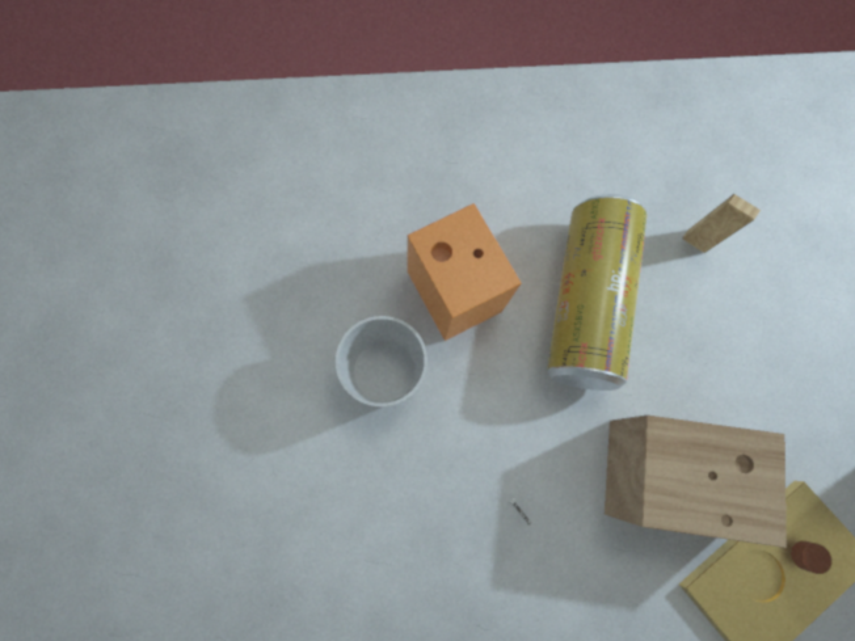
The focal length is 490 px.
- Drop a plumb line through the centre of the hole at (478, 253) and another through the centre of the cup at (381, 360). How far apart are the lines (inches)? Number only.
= 3.7
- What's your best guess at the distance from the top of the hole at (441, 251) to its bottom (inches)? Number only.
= 0.4
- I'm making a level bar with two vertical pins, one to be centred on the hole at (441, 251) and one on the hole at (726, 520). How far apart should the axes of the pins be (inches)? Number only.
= 9.4
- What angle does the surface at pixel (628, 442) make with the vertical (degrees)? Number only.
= 0
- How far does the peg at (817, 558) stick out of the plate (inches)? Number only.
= 0.4
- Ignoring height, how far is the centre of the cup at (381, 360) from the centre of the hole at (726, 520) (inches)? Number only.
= 9.1
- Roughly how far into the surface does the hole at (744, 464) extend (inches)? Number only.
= 0.2
